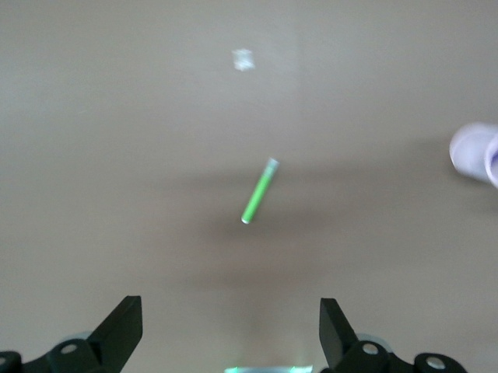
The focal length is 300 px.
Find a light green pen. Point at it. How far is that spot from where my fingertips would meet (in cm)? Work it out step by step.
Where the fingertips would meet: at (232, 303), depth: about 16.4 cm
Light green pen: at (272, 165), depth: about 54.7 cm
Forward = object depth - fingertip depth = 54.7 - 16.4 = 38.3 cm
Right of the fingertips: about 4.9 cm
Down from the fingertips: about -10.7 cm
Distance = sqrt(forward^2 + right^2 + down^2) = sqrt(38.3^2 + 4.9^2 + (-10.7)^2) = 40.1 cm
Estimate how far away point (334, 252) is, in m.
0.592
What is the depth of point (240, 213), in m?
0.579
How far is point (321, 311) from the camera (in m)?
0.146
